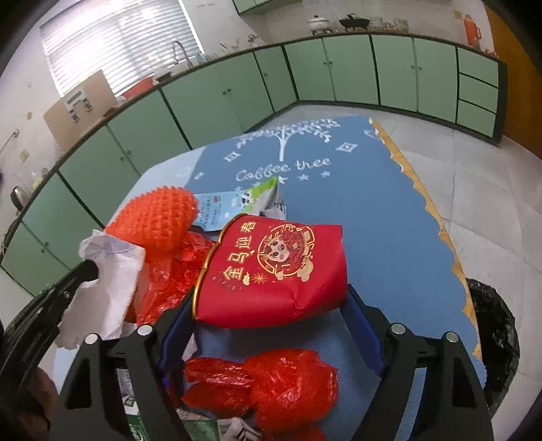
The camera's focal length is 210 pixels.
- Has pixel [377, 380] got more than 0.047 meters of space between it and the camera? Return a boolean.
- True
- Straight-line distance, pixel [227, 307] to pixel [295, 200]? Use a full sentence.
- A string stretched from pixel [227, 307] to pixel [295, 200] would measure 0.151 meters.
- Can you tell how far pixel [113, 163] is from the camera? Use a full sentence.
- Pixel [113, 163] is at a depth of 1.006 meters.
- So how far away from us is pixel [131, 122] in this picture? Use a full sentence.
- The distance between the lens and pixel [131, 122] is 0.986 meters.
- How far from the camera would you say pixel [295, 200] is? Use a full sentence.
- Pixel [295, 200] appears at a camera distance of 0.221 meters.
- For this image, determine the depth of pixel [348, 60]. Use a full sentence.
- The distance between the lens and pixel [348, 60] is 1.273 meters.
